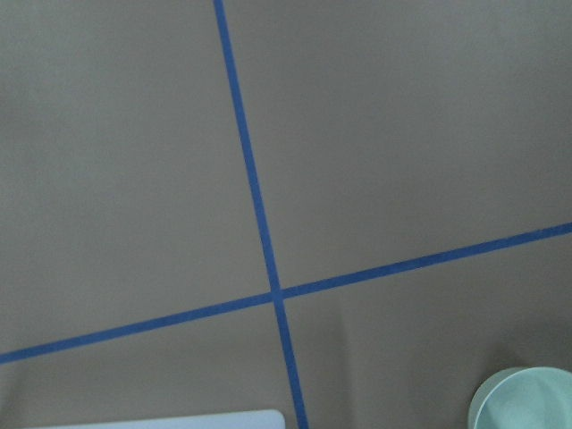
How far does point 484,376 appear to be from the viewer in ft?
1.30

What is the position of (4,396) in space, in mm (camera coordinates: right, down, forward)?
(-286, 183, 420)

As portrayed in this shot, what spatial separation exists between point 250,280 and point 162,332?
0.10 metres

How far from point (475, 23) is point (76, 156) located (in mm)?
442

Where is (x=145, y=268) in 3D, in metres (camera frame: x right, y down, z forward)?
(-0.144, 0.053, 0.425)

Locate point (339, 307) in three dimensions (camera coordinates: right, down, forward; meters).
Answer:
(0.052, 0.090, 0.411)

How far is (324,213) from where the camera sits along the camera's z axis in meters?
0.42

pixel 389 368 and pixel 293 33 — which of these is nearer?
pixel 389 368

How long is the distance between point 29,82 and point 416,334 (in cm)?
48.8

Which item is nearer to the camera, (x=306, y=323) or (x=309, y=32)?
(x=306, y=323)

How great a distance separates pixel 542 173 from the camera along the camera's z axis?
413mm

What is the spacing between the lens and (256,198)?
16.79 inches

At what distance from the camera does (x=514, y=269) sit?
405mm

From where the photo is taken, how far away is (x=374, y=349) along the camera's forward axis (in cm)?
40.4

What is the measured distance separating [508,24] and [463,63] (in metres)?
0.06

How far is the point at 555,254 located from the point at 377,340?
193 millimetres

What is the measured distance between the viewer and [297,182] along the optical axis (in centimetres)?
42.6

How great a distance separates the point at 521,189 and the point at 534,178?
0.059ft

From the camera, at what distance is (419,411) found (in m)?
0.40

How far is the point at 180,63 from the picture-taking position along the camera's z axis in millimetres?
446

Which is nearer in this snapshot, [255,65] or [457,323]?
[457,323]
